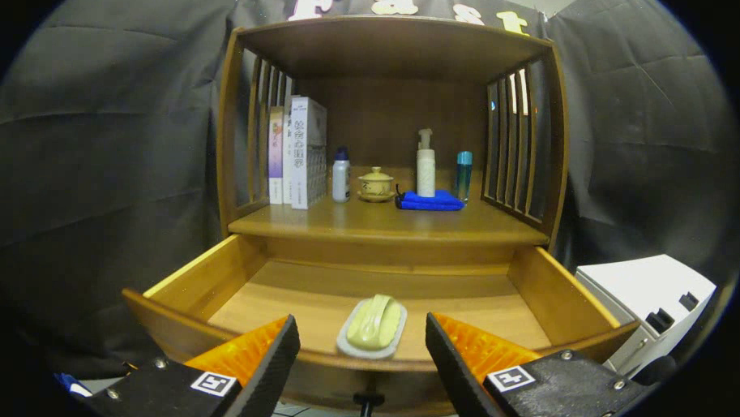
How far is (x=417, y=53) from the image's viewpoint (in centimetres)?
43.4

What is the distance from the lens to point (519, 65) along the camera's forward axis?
0.400 m

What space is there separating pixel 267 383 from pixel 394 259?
0.397 meters

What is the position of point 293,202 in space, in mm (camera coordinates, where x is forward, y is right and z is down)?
(503, -150, -14)

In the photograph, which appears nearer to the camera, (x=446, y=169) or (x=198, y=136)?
(x=446, y=169)

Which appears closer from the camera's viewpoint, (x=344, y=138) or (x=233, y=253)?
(x=233, y=253)

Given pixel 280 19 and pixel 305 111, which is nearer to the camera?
pixel 305 111

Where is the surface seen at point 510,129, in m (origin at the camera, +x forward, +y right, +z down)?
(0.494, 0.305, -0.194)

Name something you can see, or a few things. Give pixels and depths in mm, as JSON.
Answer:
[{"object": "pump bottle", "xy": [425, 164], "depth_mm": 591}, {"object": "lidded yellow cup", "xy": [376, 184], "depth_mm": 572}, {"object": "teal bottle", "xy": [464, 174], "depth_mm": 581}, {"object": "folded blue cloth", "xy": [429, 201], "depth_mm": 531}, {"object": "wooden drawer", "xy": [196, 279], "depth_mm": 273}, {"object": "small white bottle", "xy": [340, 176], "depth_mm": 564}]

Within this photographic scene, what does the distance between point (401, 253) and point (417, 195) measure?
18.8 cm

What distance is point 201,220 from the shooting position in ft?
2.825

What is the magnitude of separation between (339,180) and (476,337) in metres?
0.496

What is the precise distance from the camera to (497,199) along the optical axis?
0.581 metres

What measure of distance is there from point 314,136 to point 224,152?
211 mm

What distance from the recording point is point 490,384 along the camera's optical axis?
2.42 inches

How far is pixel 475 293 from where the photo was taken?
396 millimetres

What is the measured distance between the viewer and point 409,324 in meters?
0.326

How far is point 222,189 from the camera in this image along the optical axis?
36.6cm
